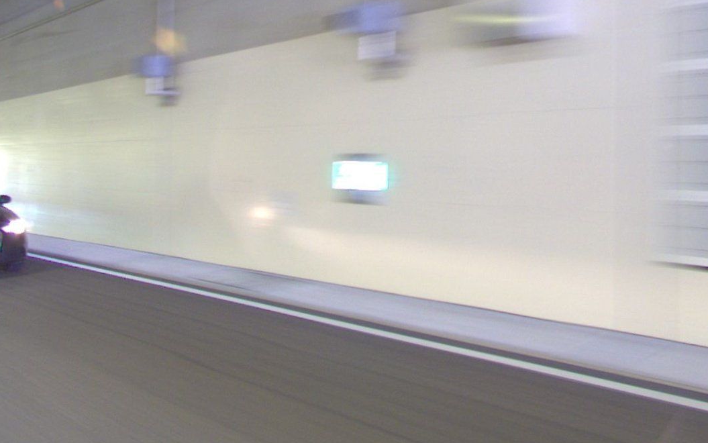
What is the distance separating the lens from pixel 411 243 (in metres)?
7.27

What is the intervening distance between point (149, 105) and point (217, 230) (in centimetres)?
281

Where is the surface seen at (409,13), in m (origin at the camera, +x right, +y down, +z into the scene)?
(0.60, -2.19, 7.09)

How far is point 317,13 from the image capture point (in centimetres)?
822

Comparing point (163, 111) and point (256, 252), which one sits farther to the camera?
point (163, 111)

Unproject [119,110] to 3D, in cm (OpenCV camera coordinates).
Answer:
(-416, -195, 1240)

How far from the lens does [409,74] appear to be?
7102mm

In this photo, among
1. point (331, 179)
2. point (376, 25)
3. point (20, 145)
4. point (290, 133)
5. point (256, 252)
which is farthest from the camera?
point (20, 145)

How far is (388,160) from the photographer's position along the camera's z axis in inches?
293

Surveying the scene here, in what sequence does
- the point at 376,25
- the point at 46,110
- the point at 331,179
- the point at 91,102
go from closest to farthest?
the point at 376,25 → the point at 331,179 → the point at 91,102 → the point at 46,110

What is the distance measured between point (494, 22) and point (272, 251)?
177 inches

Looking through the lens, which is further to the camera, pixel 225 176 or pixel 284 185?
pixel 225 176

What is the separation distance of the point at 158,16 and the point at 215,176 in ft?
10.1

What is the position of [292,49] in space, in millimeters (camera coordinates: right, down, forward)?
(-775, -2147, 8576)

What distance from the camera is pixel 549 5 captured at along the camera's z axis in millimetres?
5539

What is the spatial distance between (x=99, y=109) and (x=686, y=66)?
430 inches

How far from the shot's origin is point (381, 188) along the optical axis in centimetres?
753

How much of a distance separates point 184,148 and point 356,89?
397cm

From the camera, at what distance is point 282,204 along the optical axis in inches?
352

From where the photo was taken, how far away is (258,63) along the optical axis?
30.1ft

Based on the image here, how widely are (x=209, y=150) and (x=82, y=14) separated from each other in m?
5.24

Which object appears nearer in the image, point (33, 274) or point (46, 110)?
point (33, 274)

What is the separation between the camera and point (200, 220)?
34.3 feet
